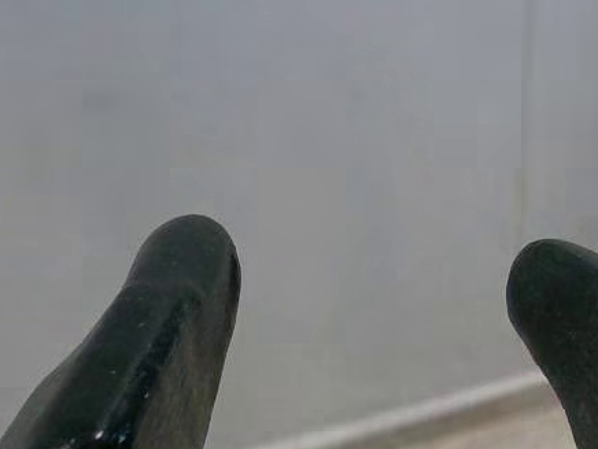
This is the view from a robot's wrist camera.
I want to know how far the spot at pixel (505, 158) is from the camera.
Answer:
That's 68.0 centimetres.
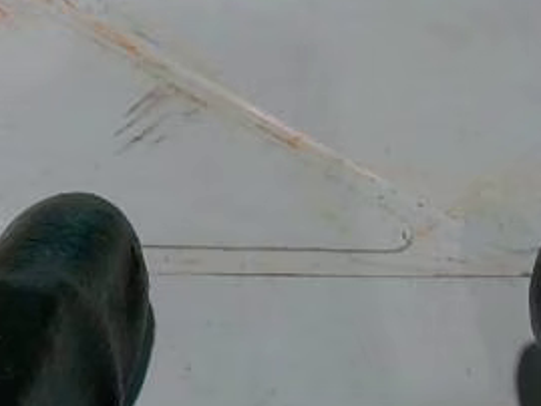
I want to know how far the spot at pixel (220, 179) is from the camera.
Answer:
That's 13.2 centimetres.
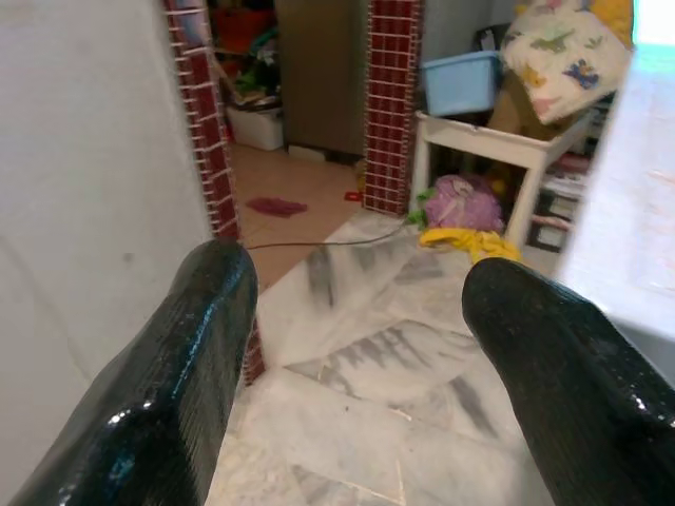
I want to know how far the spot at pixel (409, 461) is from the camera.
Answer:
That's 90.5 centimetres.
